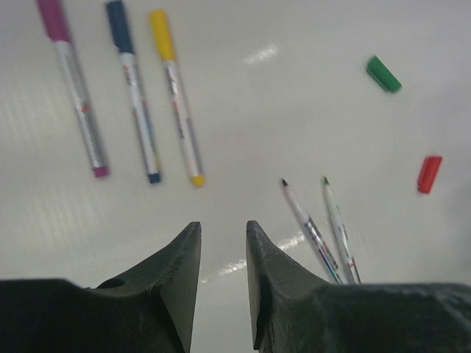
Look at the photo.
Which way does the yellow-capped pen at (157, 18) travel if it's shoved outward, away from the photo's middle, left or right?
left

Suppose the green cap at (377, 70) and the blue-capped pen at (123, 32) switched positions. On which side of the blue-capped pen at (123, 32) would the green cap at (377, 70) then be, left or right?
left

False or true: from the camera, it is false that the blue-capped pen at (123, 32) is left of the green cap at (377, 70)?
false

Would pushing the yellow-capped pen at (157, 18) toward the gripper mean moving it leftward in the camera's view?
no

